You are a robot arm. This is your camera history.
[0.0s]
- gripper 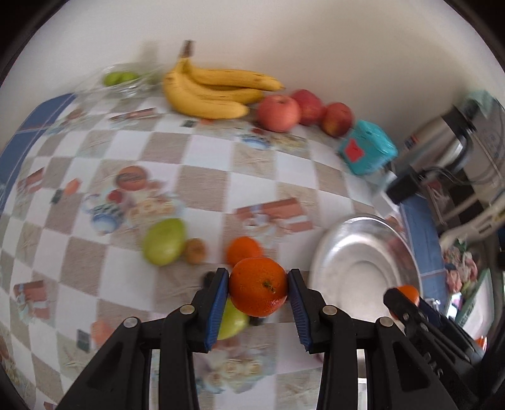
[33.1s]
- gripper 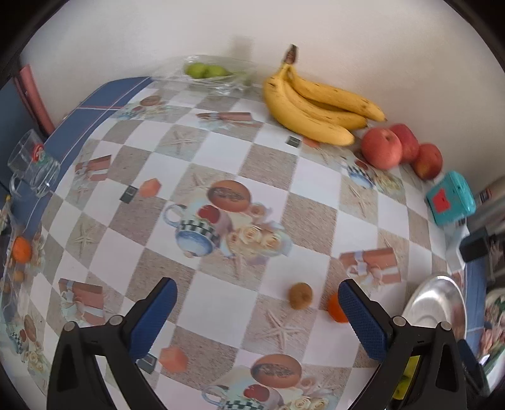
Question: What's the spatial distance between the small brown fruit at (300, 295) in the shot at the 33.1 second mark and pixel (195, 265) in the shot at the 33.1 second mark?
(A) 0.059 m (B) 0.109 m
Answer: (B) 0.109 m

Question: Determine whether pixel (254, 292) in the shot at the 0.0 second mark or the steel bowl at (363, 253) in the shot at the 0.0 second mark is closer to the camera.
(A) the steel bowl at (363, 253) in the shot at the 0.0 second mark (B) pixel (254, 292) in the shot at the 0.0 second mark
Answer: (B) pixel (254, 292) in the shot at the 0.0 second mark

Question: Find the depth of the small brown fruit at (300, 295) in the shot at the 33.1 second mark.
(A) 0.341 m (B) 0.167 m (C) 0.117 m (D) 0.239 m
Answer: (B) 0.167 m

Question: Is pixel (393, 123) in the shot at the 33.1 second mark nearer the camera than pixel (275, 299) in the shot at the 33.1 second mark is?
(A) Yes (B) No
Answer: (B) No

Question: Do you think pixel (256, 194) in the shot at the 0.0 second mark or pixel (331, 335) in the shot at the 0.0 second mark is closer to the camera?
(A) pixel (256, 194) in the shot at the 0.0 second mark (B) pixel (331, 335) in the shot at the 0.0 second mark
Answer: (B) pixel (331, 335) in the shot at the 0.0 second mark

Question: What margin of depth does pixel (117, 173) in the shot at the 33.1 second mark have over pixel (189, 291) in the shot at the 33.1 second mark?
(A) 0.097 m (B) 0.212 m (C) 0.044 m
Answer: (C) 0.044 m

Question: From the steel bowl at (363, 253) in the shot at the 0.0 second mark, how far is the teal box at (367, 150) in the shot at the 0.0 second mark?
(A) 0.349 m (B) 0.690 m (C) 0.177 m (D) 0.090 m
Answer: (C) 0.177 m

